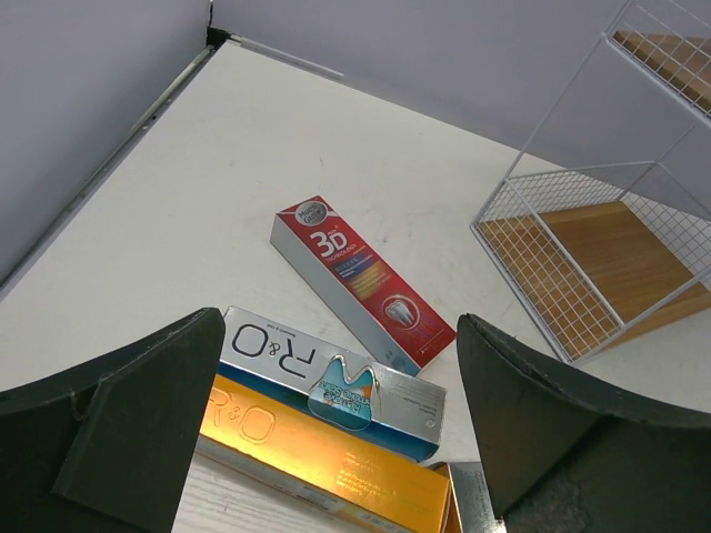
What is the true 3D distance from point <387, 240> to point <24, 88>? 0.351 metres
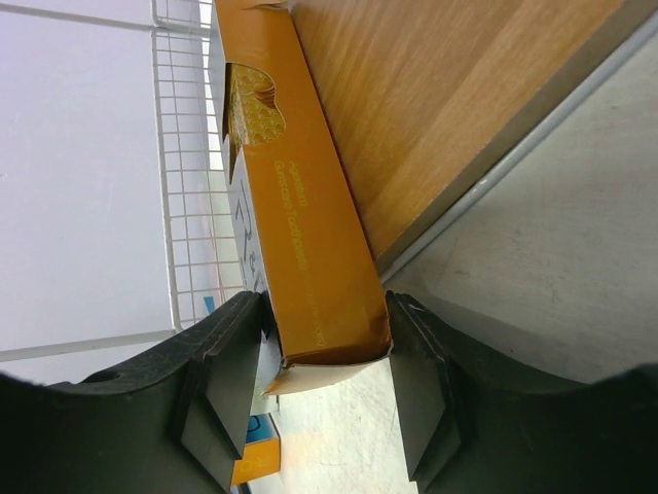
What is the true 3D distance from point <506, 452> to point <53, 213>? 0.704 metres
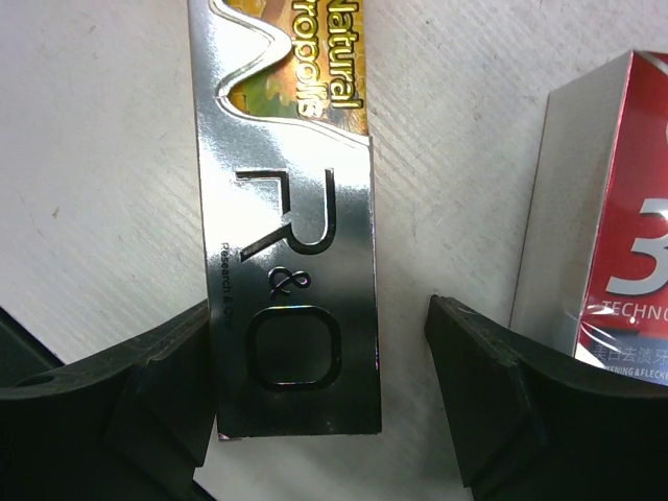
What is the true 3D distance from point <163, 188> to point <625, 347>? 0.154 metres
